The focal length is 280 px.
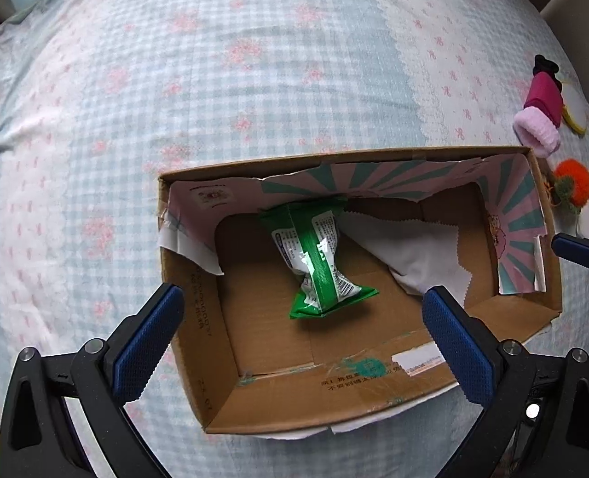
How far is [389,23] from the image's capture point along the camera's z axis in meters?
0.29

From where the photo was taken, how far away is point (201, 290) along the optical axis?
203 millimetres

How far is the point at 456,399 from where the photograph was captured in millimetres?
253

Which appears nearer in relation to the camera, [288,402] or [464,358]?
[464,358]

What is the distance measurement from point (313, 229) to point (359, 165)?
0.217ft

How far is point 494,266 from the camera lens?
0.27 metres

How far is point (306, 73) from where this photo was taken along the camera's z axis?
0.28 meters

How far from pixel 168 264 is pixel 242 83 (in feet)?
0.72

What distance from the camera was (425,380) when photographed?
0.17 metres

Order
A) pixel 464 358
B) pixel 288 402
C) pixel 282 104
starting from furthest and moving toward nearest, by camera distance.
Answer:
pixel 282 104, pixel 288 402, pixel 464 358

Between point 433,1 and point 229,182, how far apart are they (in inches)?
18.06

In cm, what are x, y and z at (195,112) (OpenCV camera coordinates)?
(-10.7, -13.2, 26.8)

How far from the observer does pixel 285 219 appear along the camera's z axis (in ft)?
0.76

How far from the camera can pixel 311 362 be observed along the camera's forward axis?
25.0 cm

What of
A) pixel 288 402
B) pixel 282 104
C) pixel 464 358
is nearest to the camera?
pixel 464 358

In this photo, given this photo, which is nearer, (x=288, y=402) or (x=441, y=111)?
(x=288, y=402)

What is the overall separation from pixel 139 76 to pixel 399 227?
348mm

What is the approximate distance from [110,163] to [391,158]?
28.4cm

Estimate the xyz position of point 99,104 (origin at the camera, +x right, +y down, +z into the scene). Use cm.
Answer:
(-24.7, -15.9, 26.2)

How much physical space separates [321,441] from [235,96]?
1.248 ft

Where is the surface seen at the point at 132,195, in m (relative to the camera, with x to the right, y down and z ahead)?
(-0.169, -0.041, 0.258)

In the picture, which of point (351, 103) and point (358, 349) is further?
point (351, 103)

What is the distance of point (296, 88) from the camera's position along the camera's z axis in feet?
0.91
